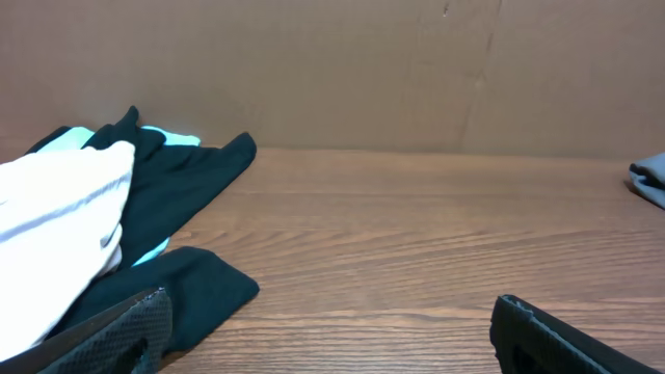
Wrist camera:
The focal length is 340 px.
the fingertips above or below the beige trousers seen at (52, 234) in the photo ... below
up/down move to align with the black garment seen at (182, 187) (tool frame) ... down by 5 in
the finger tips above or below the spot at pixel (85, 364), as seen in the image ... above
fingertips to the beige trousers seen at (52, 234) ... 12 in
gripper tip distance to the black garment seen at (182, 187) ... 16 in
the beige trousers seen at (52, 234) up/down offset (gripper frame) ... down by 4 in
